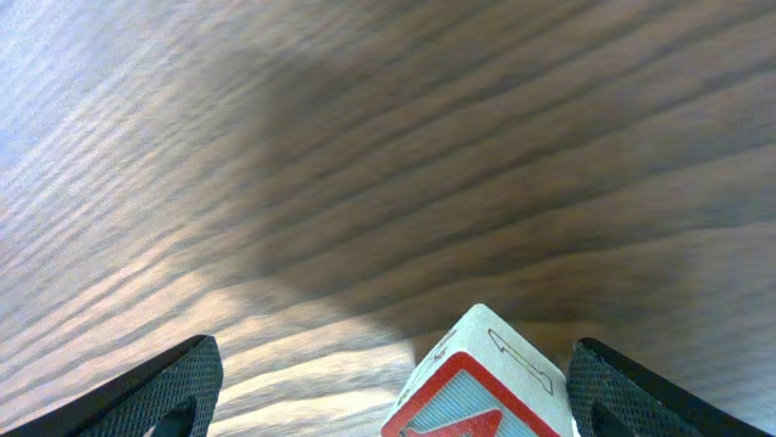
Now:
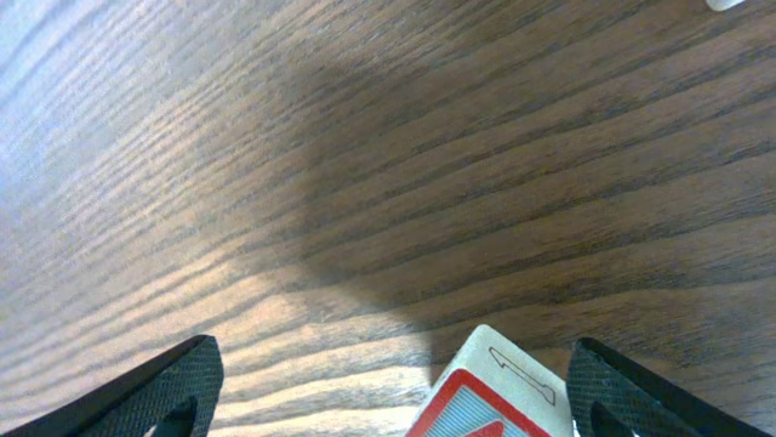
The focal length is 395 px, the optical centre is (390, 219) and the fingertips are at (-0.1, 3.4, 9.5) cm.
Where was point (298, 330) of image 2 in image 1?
[242, 324]
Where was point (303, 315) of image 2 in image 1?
[244, 307]
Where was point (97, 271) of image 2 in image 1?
[32, 281]
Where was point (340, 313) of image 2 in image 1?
[281, 303]
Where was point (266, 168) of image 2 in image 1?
[195, 159]
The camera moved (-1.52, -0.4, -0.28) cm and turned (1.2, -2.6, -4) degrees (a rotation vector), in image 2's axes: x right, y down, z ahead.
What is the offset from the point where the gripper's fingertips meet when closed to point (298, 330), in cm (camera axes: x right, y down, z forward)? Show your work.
Match in image 1: (242, 324)
Lens distortion: small
Without the rotation = (242, 324) rotated by (-1.2, 2.6, 4) degrees = (254, 321)
Shift in x = 254 - 298 = -44 px
Pixels from centre = 254 - 390 = -136 px
Depth = (focal length * move right - pixels from centre * move ahead) / shift = (395 * (-1.52) - (-136) * (-0.28)) / (-44) = (-600.4 - 38.08) / (-44) = -638.48 / (-44) = 14.5 cm
Right of the camera = (x - centre x) * depth / focal length = (298 - 390) * 14.5 / 395 = -3.4 cm
Down from the camera = (y - centre y) * depth / focal length = (330 - 219) * 14.5 / 395 = 4.1 cm
Offset = (right, down, depth) - fingertips = (-3.4, 4.1, 14.5) - (-0.1, 3.4, 9.5) = (-3.3, 0.7, 5.0) cm
Would closing now pinch that exact spot? no
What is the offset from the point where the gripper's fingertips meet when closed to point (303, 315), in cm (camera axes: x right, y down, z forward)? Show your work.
Match in image 1: (244, 307)
Lens distortion: small
Without the rotation = (244, 307) rotated by (-1.2, 2.6, 4) degrees = (257, 305)
Shift in x = 257 - 303 = -46 px
Pixels from centre = 257 - 390 = -133 px
Depth = (focal length * move right - pixels from centre * move ahead) / shift = (395 * (-1.52) - (-133) * (-0.28)) / (-46) = (-600.4 - 37.24) / (-46) = -637.64 / (-46) = 13.9 cm
Right of the camera = (x - centre x) * depth / focal length = (303 - 390) * 13.9 / 395 = -3.1 cm
Down from the camera = (y - centre y) * depth / focal length = (315 - 219) * 13.9 / 395 = 3.4 cm
Offset = (right, down, depth) - fingertips = (-3.1, 3.4, 13.9) - (-0.1, 3.4, 9.5) = (-3.0, 0.0, 4.4) cm
Would closing now pinch that exact spot? no
